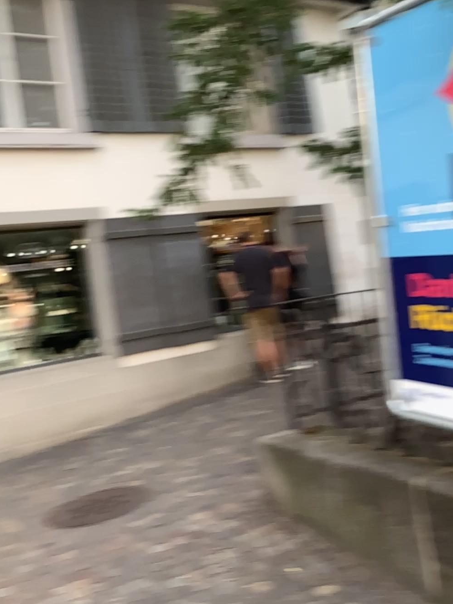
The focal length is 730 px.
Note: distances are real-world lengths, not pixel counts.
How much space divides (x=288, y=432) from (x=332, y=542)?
3.12 feet

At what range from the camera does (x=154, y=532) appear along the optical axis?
4366 millimetres

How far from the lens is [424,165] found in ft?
6.93

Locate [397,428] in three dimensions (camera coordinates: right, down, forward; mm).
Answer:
(883, 654, 3797)

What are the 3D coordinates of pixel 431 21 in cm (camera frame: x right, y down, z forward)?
(58, -80, 201)

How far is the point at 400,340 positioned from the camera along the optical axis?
2326 mm

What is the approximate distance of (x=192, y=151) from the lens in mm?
3306

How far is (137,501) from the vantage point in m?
4.92

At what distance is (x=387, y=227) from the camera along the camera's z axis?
2291 mm

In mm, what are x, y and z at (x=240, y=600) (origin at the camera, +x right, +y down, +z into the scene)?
(65, 1366, 3465)

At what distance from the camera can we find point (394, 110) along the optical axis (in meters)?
2.19

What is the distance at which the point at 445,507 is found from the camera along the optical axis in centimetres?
304

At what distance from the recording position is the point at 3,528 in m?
4.90
